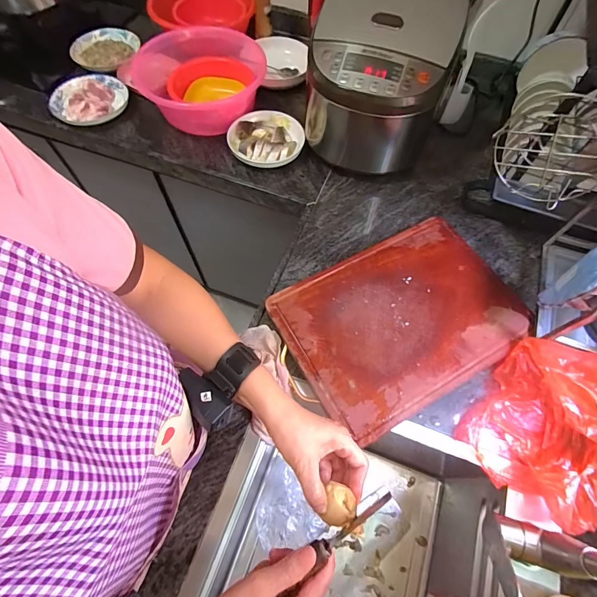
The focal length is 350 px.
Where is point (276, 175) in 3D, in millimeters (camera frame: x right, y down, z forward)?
(-47, -270, 757)

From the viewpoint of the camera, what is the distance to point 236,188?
0.769 metres

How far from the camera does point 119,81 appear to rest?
0.835 m

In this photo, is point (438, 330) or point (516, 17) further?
point (516, 17)

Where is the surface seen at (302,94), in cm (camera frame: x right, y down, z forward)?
(1.0, -50.3, 85.2)

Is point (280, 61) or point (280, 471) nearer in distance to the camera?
point (280, 471)

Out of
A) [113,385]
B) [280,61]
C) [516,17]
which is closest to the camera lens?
[113,385]

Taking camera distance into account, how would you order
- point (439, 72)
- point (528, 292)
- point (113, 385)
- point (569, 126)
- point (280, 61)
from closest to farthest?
point (113, 385) → point (569, 126) → point (439, 72) → point (528, 292) → point (280, 61)

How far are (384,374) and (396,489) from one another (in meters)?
0.288

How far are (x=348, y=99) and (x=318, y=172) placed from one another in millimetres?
187

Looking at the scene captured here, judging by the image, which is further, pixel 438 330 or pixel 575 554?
pixel 438 330

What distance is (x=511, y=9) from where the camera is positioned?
78.5 centimetres

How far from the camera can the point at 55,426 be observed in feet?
0.604

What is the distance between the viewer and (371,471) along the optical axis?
665 millimetres

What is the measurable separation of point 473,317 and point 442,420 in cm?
18.1

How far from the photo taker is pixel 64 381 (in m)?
0.217

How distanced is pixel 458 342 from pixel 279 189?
470mm

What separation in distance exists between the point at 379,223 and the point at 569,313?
13.92 inches

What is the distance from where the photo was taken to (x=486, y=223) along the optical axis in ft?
2.351

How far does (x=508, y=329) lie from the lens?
58.2 centimetres

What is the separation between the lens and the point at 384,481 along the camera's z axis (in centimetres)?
67.1

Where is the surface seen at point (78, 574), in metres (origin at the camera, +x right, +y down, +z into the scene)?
(-0.139, 0.175, 0.219)

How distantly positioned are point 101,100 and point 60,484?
90.3 centimetres
